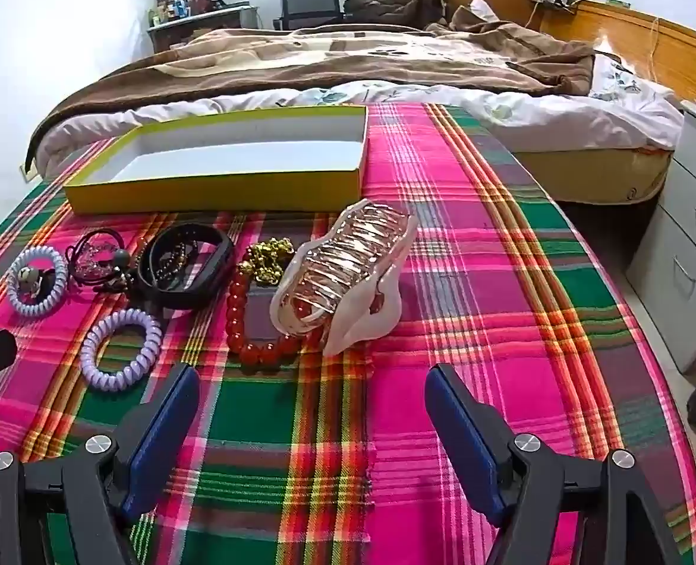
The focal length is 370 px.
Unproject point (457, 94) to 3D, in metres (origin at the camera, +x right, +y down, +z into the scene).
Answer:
(0.239, -0.391, 0.674)

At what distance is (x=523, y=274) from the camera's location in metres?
0.209

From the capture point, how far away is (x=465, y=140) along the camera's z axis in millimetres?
358

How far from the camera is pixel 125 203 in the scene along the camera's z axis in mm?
264

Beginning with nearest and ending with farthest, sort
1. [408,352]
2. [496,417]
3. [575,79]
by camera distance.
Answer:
[496,417], [408,352], [575,79]

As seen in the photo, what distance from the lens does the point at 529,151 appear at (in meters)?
0.703

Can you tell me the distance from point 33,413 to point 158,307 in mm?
102

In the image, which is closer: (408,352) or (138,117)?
(408,352)

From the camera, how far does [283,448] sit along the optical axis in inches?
5.41

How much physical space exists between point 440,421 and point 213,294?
0.478ft

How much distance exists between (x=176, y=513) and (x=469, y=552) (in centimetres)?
11.4

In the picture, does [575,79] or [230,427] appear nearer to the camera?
[230,427]

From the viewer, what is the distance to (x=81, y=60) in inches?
51.24

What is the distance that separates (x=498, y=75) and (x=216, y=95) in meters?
0.758

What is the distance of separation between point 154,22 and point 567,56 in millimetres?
2583

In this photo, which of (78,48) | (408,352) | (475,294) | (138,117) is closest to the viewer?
(408,352)

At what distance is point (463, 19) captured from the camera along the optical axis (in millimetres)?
1582

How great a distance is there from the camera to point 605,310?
18.4cm

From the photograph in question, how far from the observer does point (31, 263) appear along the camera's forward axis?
226 mm

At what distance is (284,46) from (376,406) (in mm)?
1244

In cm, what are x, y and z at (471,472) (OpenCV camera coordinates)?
(3.2, 4.8, 8.0)

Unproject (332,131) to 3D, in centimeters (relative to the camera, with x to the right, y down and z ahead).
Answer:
(-1.4, -15.5, 35.3)

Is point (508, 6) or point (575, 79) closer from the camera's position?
point (575, 79)
